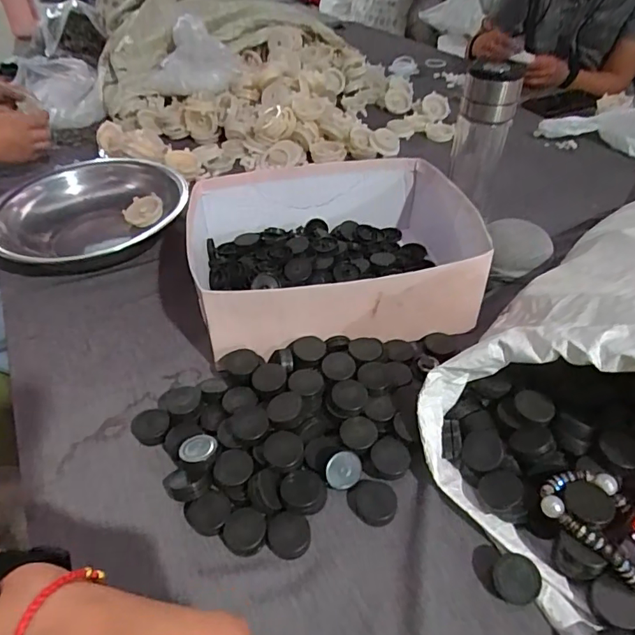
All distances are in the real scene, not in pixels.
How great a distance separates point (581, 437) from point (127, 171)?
2.269 ft

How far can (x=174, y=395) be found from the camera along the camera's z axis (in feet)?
1.53

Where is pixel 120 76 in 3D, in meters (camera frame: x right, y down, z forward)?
(-0.424, -0.520, 1.040)

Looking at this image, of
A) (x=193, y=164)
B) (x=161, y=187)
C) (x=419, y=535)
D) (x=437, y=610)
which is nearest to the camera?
(x=437, y=610)

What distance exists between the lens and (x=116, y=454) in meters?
0.44

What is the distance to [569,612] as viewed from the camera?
33.7cm

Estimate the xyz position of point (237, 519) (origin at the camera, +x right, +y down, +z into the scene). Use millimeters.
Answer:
(-64, 161, 385)

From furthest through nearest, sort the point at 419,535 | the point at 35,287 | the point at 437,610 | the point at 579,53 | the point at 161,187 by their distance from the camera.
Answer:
1. the point at 579,53
2. the point at 161,187
3. the point at 35,287
4. the point at 419,535
5. the point at 437,610

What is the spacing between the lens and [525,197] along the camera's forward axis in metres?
0.84

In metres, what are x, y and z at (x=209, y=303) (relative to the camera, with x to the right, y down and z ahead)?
(-0.099, -0.013, 0.441)

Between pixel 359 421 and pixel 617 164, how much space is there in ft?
2.47

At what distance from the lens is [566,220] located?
0.83 m

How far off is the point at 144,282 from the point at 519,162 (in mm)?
692

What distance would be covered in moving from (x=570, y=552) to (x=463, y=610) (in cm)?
8.6

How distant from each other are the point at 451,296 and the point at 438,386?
0.392ft

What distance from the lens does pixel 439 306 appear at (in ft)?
1.67

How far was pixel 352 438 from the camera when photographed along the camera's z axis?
426 millimetres

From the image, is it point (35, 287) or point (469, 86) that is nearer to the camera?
point (469, 86)

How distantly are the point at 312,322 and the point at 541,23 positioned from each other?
1.16m

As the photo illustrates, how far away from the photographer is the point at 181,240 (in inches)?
26.40

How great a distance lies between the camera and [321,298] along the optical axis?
449 millimetres

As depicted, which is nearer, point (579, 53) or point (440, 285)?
point (440, 285)

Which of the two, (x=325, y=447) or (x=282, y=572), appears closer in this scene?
(x=282, y=572)
